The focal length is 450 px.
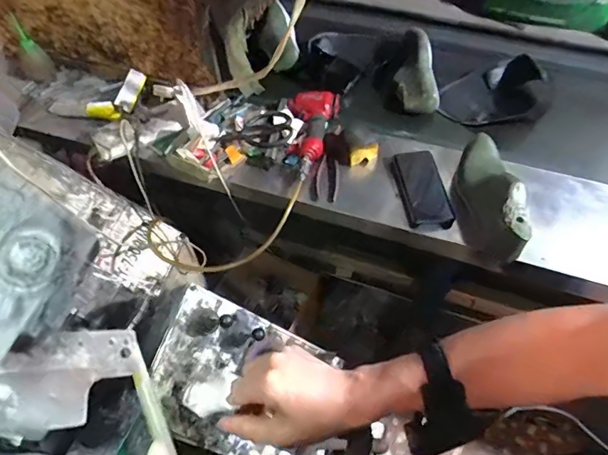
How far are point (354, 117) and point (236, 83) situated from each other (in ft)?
0.91

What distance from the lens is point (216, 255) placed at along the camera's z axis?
1411 mm

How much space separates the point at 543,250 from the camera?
2.554 ft

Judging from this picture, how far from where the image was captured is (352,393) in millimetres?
420

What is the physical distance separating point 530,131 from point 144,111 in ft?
2.78

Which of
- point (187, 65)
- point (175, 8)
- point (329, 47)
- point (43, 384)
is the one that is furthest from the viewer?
point (329, 47)

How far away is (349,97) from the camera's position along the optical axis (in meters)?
1.03

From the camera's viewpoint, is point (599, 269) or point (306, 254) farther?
point (306, 254)

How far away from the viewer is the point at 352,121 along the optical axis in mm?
1043

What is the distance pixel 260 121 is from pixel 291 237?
53.0cm

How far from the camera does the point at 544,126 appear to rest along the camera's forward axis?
3.295 ft

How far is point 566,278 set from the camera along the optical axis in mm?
757

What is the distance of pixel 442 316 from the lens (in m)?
1.40

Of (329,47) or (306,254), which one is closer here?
(329,47)

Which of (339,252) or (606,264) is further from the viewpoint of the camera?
(339,252)

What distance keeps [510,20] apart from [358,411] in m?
1.08

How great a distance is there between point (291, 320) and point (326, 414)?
0.96 metres

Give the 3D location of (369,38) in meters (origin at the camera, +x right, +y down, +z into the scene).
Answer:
(0.168, -0.482, 1.142)

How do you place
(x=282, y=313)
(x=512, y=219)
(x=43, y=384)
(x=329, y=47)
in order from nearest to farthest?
(x=43, y=384) < (x=512, y=219) < (x=329, y=47) < (x=282, y=313)

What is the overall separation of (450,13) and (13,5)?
103.6 centimetres

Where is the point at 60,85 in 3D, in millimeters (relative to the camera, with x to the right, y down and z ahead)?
(-574, -334, 1053)

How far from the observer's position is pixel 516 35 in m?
1.11

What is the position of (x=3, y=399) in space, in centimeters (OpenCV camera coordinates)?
(-25.8, 14.8, 38.3)
